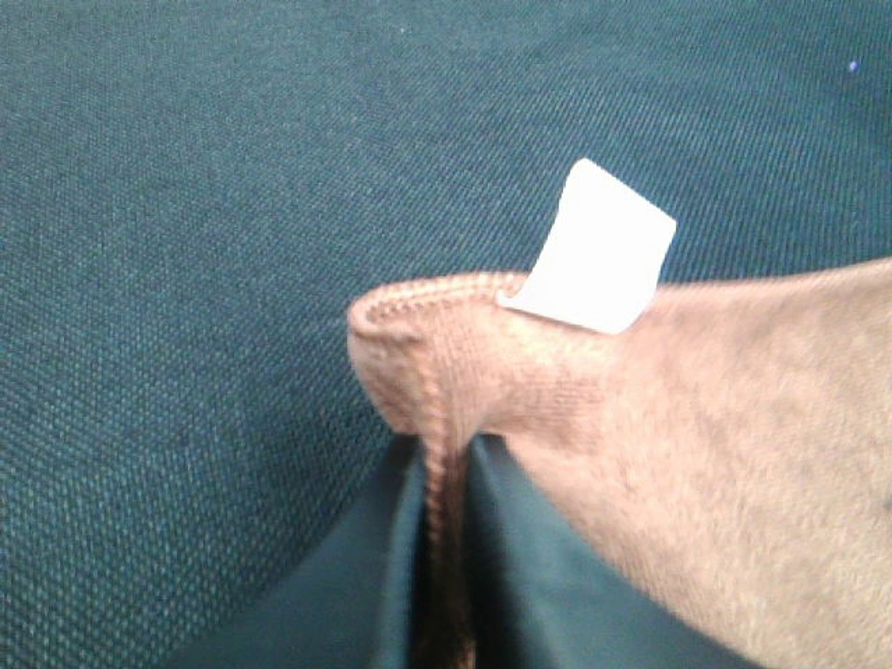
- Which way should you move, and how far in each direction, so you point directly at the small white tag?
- 40 millimetres right; 15 millimetres up
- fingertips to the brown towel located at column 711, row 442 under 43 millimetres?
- No
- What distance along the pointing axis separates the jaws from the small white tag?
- 66 millimetres
